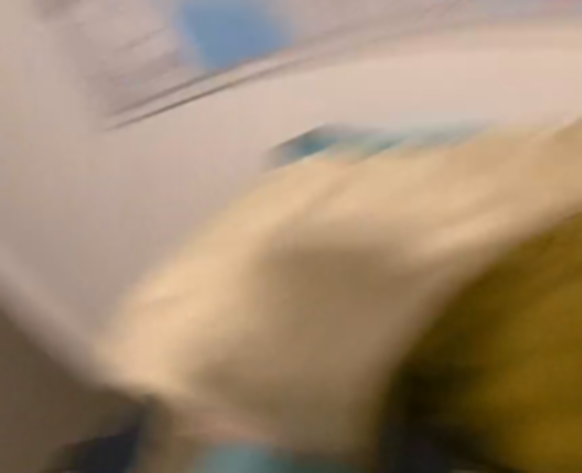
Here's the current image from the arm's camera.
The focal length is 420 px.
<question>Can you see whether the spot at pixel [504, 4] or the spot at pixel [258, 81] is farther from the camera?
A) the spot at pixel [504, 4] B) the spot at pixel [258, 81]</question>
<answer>B) the spot at pixel [258, 81]</answer>
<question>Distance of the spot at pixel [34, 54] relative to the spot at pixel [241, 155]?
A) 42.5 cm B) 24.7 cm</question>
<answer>B) 24.7 cm</answer>
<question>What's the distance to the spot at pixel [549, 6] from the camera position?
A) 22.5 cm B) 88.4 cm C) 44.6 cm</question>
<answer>A) 22.5 cm</answer>
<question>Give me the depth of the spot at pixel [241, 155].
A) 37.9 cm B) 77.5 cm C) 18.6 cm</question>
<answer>A) 37.9 cm</answer>
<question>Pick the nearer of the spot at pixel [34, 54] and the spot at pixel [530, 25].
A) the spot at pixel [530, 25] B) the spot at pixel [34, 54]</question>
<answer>A) the spot at pixel [530, 25]</answer>
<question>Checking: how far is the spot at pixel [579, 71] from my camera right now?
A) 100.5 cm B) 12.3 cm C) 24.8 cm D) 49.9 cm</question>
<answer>C) 24.8 cm</answer>
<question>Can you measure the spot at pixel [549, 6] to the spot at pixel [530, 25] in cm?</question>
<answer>2.3 cm.</answer>
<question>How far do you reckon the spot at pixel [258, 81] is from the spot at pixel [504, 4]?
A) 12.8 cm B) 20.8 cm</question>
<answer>B) 20.8 cm</answer>
